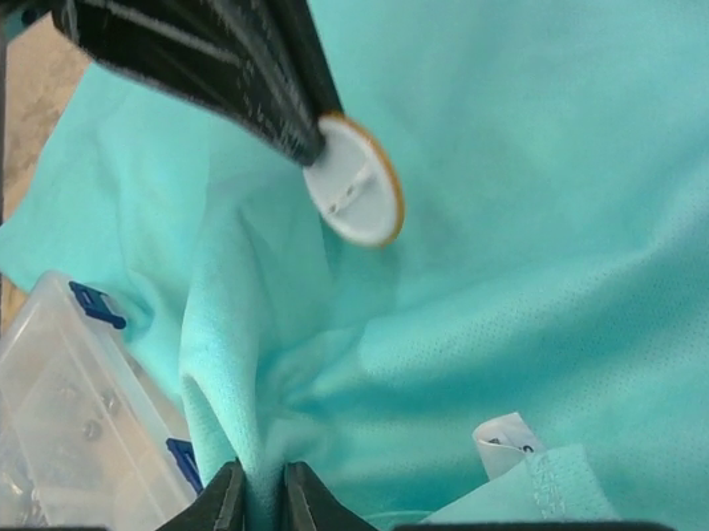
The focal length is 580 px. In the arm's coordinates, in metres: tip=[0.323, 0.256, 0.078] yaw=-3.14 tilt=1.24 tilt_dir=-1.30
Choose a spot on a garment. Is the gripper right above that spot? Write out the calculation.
Garment: at (590, 295)
Spot straight below the gripper: (265, 468)
Error right in the image ≈ 0.077 m
Error up in the image ≈ 0.042 m
Image right, in the arm's axes = (cos(yaw), sin(yaw)) = (cos(-3.14), sin(-3.14)) = (-1.000, -0.002)
Image up, in the arm's axes = (-sin(yaw), cos(yaw)) = (0.002, -1.000)
Move = error right × image right + error up × image up = 0.077 × (-1.000, -0.002) + 0.042 × (0.002, -1.000) = (-0.077, -0.042) m
Goal = tip + move = (0.323, 0.256) + (-0.077, -0.042) = (0.246, 0.214) m
Length of the move = √((-0.077)² + (-0.042)²) = 0.088 m
Lined up (within 0.02 m)? 0.088 ≥ 0.02, so no
